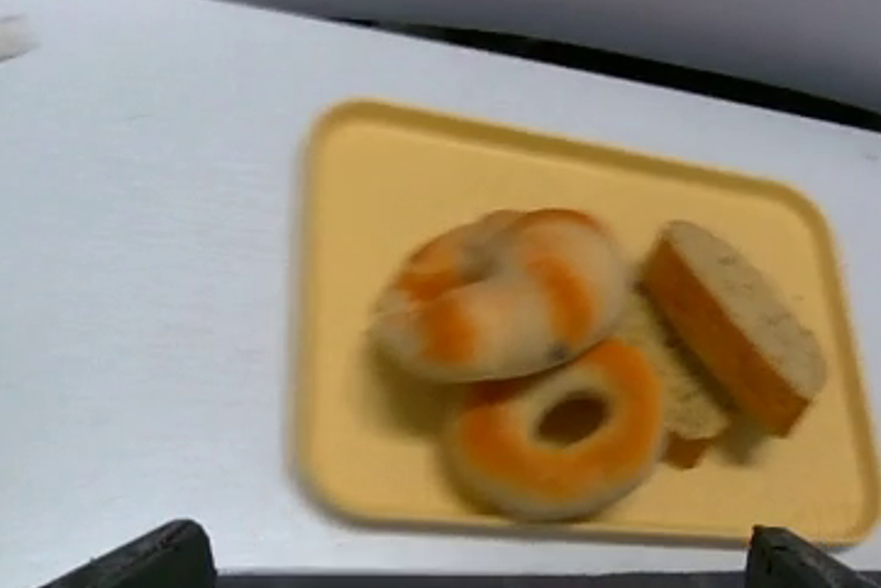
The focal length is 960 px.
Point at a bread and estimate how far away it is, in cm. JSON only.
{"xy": [726, 308], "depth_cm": 45.1}
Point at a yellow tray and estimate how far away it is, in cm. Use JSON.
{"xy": [394, 174], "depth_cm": 48.4}
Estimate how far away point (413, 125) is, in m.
0.498
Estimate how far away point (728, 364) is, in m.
0.455
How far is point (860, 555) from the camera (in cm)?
49.7
